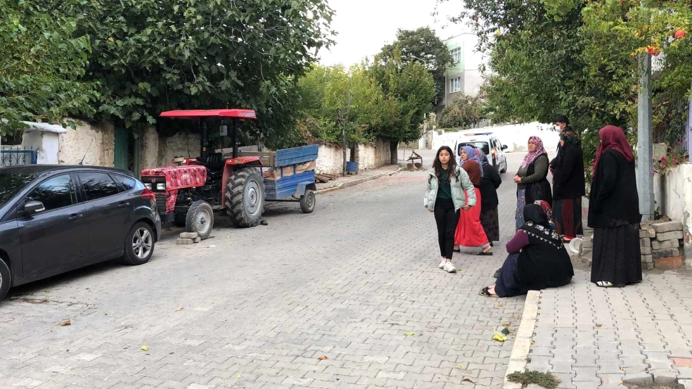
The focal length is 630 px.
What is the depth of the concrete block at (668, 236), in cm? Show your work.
Edges: (656, 237), (683, 234)
Physical size ≈ 34.3 cm
Size in pixels = sqrt((683 - 656)^2 + (237 - 234)^2) = 27 px
Distance = focal length * physical size / size in pixels = 630 * 34.3 / 27 = 800.3 cm
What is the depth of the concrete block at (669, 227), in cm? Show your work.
Edges: (652, 227), (682, 224)
Physical size ≈ 38.0 cm
Size in pixels = sqrt((682 - 652)^2 + (227 - 224)^2) = 30 px
Distance = focal length * physical size / size in pixels = 630 * 38.0 / 30 = 798.0 cm
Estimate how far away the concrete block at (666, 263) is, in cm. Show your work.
Edges: (653, 265), (682, 261)
Physical size ≈ 37.2 cm
Size in pixels = sqrt((682 - 653)^2 + (265 - 261)^2) = 29 px
Distance = focal length * physical size / size in pixels = 630 * 37.2 / 29 = 808.1 cm
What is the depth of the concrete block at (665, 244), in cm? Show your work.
Edges: (651, 245), (679, 243)
Physical size ≈ 35.2 cm
Size in pixels = sqrt((679 - 651)^2 + (245 - 243)^2) = 28 px
Distance = focal length * physical size / size in pixels = 630 * 35.2 / 28 = 792.0 cm
